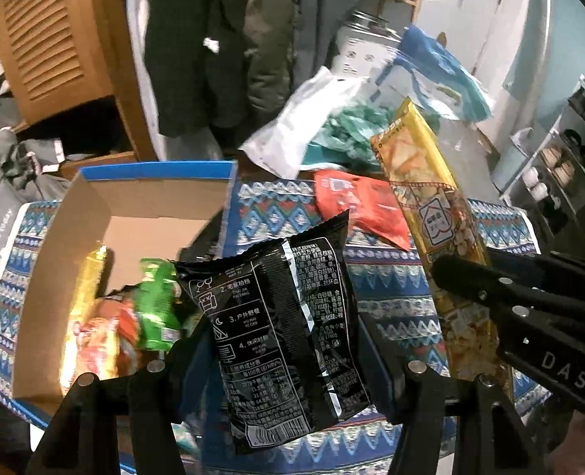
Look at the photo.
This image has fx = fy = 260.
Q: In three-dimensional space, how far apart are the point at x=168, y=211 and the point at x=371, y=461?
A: Approximately 405 millimeters.
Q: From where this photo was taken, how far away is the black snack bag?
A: Approximately 98 millimeters.
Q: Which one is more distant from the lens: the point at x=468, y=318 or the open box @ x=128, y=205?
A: The open box @ x=128, y=205.
